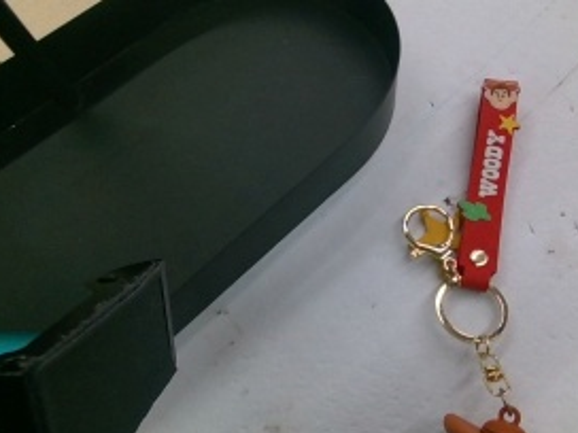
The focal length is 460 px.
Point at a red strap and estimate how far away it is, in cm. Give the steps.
Pixel: (481, 206)
Endpoints: (469, 181), (505, 187)
Size in the image = √((505 − 469)² + (187 − 181)²) = 36 px
Actual size ≈ 1.6 cm
Depth = focal length × actual size ÷ size in the image = 460 × 1.6 ÷ 36 = 20.4 cm
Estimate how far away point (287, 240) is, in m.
0.211
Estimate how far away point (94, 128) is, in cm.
23.8
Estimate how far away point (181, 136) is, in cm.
23.4
